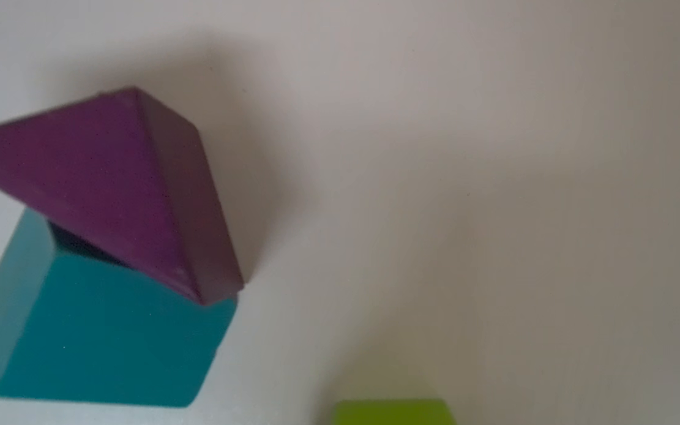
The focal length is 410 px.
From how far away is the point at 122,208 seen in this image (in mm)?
83

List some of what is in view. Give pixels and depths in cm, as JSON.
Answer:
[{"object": "teal wedge", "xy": [101, 340], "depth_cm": 8.7}, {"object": "purple wedge", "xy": [101, 180], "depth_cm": 8.3}]

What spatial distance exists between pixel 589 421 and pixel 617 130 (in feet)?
0.245

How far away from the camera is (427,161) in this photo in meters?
0.108

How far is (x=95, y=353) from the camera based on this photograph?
8.7 cm

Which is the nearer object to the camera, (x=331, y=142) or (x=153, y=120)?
(x=153, y=120)

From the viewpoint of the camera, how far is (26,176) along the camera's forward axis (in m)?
0.082

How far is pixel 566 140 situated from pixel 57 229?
121mm

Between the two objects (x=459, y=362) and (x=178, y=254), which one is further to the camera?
(x=459, y=362)

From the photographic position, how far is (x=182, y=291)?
0.268 feet

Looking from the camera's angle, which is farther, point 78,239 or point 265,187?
point 265,187

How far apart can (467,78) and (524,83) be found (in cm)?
1.5

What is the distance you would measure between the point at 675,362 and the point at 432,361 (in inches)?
2.69

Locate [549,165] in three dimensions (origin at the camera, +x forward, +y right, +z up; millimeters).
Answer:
(109, 56, 11)

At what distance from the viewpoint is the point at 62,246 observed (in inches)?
3.18

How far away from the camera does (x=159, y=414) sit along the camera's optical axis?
106mm

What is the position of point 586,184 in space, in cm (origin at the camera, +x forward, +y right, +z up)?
(10.8, 6.7, 0.7)

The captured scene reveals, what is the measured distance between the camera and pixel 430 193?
0.354 feet
